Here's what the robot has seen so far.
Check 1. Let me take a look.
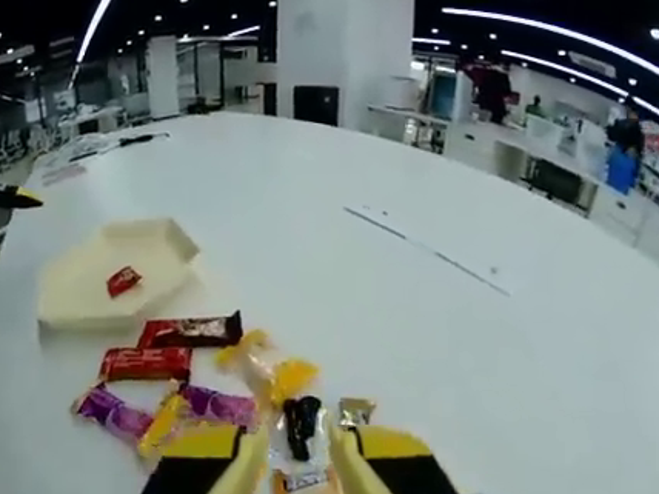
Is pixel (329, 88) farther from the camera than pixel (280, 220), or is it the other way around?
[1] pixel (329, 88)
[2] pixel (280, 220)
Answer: 1
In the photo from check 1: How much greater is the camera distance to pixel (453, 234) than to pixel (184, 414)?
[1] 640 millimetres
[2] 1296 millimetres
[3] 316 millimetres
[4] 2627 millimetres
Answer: 3
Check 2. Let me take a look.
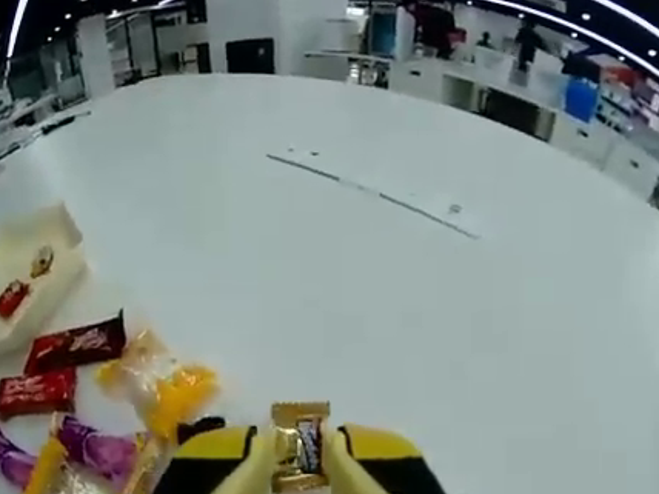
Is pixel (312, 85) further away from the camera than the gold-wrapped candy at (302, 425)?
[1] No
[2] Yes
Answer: 2
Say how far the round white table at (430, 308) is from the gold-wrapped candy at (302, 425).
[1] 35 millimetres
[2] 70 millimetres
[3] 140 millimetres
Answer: 3
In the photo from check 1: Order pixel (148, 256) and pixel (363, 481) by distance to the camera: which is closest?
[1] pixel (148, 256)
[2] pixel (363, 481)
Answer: 2
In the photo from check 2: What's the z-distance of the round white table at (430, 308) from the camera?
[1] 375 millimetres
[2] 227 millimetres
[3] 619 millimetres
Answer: 2
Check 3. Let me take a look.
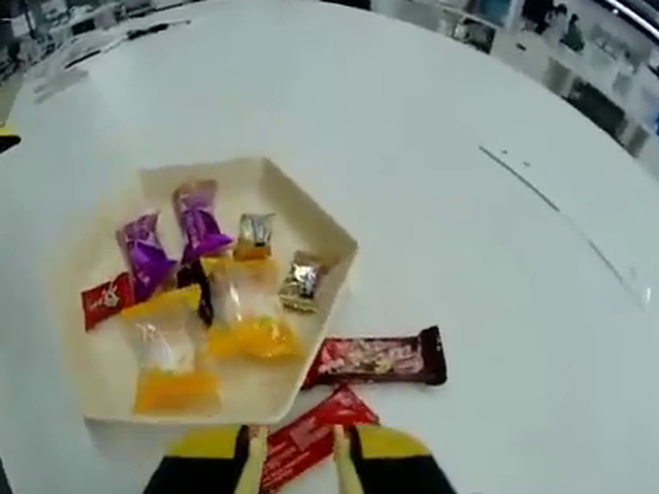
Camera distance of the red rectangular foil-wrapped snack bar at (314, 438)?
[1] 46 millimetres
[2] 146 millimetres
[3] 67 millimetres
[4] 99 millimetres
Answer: 2
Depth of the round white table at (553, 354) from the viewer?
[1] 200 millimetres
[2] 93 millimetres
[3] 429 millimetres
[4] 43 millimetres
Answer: 1
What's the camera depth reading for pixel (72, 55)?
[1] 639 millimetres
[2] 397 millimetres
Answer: 1
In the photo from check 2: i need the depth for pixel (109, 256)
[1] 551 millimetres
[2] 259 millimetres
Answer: 2
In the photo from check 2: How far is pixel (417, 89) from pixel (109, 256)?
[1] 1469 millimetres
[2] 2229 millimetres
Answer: 2
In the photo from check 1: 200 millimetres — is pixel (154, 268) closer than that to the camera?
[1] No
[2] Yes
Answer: 1
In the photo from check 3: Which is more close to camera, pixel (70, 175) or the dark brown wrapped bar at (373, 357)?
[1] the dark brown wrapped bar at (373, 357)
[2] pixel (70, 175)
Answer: 1
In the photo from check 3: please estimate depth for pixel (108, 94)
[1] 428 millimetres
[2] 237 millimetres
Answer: 1
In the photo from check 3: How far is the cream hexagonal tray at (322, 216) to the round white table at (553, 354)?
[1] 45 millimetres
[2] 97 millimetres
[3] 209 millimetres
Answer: 3
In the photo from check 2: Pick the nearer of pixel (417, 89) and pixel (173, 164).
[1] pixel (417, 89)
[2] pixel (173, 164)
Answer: 2
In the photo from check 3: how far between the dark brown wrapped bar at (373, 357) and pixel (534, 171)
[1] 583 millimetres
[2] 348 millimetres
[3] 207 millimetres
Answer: 2
